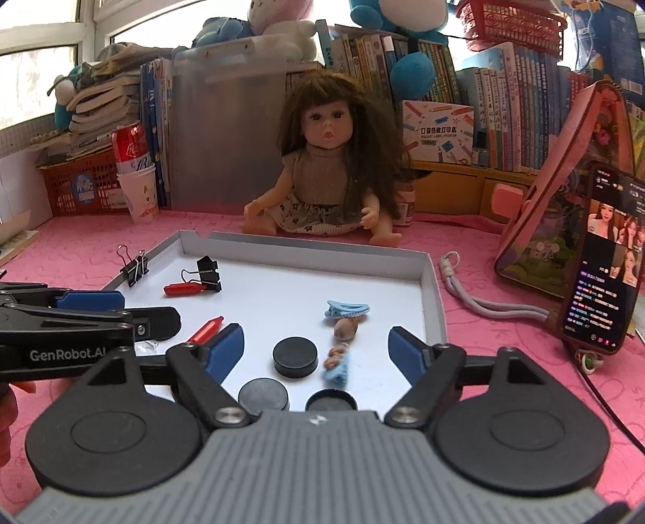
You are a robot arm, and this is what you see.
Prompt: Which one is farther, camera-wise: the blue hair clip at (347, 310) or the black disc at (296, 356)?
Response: The blue hair clip

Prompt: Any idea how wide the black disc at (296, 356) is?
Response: 3.3 cm

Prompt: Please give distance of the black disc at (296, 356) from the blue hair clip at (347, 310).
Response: 6.6 cm

